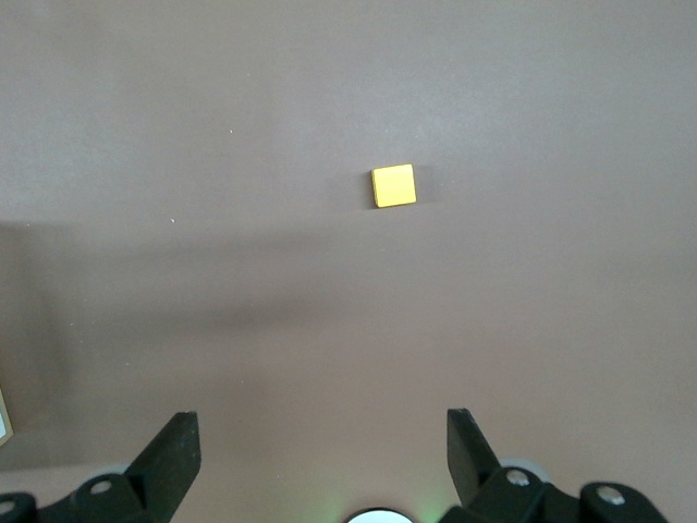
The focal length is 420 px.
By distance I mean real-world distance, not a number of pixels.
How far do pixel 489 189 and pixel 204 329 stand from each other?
0.47m

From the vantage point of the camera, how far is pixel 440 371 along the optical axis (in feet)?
2.13

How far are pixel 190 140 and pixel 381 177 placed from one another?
271 millimetres

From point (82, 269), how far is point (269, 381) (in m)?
0.32

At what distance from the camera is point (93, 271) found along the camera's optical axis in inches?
24.26

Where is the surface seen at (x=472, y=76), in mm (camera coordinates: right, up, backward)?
(162, 249, -561)

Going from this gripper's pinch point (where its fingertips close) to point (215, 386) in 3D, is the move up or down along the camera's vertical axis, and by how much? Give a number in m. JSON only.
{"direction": "down", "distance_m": 0.132}

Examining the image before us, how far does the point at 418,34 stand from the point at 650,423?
690 millimetres

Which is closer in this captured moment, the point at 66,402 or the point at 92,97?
the point at 92,97

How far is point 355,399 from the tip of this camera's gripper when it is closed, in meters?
0.52

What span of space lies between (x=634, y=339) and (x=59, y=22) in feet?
3.04

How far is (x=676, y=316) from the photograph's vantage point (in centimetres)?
63.1

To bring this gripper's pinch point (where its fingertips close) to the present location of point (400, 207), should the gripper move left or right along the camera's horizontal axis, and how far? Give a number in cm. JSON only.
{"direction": "right", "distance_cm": 8.0}

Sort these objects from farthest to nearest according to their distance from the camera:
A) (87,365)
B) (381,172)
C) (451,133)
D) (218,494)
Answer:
1. (218,494)
2. (87,365)
3. (451,133)
4. (381,172)

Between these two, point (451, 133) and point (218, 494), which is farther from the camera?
point (218, 494)

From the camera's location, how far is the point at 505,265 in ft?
2.02

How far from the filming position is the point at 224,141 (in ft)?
1.90

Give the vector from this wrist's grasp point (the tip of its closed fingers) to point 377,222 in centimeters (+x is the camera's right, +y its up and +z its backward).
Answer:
(4.8, 11.7, -43.9)

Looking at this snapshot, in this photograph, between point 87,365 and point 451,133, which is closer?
point 451,133

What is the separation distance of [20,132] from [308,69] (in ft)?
1.34

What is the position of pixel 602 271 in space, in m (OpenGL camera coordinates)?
(0.371, -0.013, -0.616)

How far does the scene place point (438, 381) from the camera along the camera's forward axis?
25.71 inches

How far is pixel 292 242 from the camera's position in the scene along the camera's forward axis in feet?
1.99

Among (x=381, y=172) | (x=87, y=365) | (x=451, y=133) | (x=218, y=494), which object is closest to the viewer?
(x=381, y=172)

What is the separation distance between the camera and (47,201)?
0.59 meters

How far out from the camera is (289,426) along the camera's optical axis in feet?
2.20

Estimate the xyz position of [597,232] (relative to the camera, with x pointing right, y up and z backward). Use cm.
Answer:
(35.5, 4.4, -60.4)
